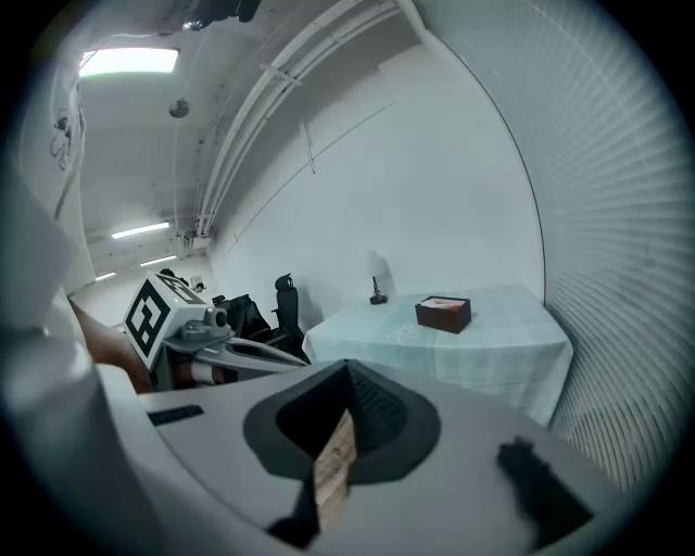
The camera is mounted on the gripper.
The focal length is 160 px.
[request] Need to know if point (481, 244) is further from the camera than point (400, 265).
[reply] no
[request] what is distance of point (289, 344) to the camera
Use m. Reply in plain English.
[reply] 1.43 meters, roughly.
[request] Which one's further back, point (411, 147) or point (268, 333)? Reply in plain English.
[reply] Farther: point (268, 333)
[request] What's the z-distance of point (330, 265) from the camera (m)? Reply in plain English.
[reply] Approximately 1.52 meters.
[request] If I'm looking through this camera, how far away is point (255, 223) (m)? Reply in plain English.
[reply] Maybe 2.20 meters.
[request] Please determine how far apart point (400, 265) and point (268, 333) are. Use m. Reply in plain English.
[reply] Looks like 1.71 meters.
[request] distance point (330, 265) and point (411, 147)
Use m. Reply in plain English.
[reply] roughly 1.15 meters
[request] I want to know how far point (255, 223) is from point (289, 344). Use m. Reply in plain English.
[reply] Estimated: 1.83 meters.
